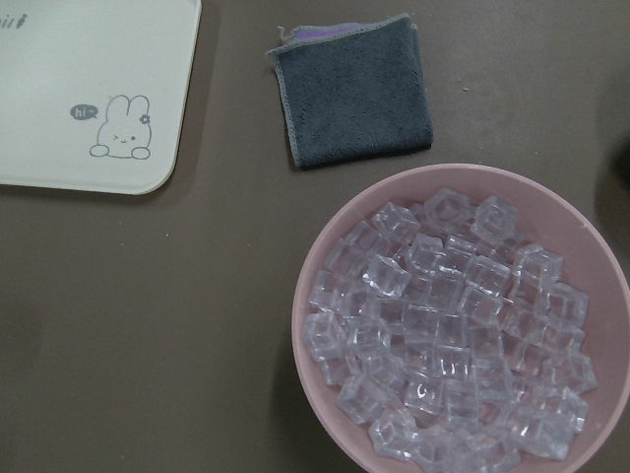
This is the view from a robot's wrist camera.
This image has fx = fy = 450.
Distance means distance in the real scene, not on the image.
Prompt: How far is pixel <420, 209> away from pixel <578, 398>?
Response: 15.5 centimeters

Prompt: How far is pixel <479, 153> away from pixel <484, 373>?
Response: 18.5 centimeters

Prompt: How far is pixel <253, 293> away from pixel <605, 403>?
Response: 25.9 centimeters

